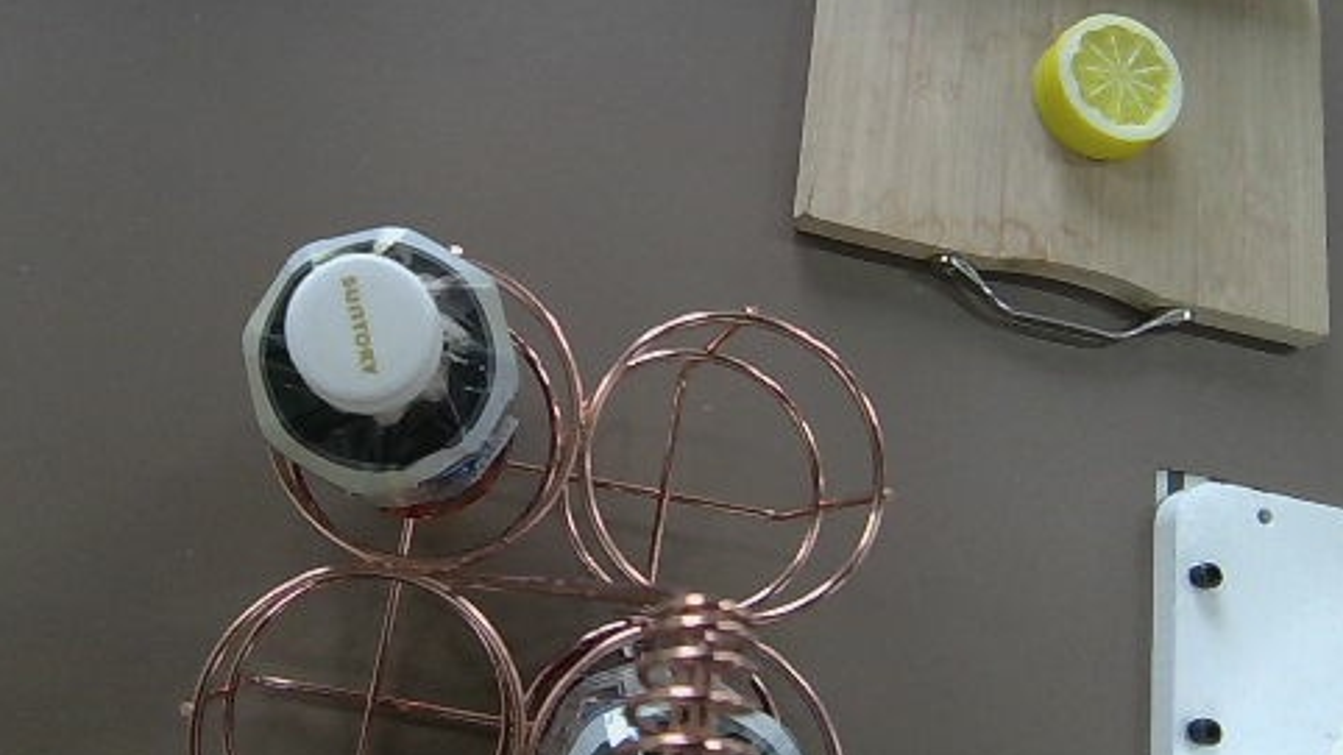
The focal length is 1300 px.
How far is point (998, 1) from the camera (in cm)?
57.9
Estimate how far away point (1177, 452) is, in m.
0.544
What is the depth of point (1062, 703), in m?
0.504
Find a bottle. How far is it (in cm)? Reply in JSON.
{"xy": [374, 341], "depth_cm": 31.2}
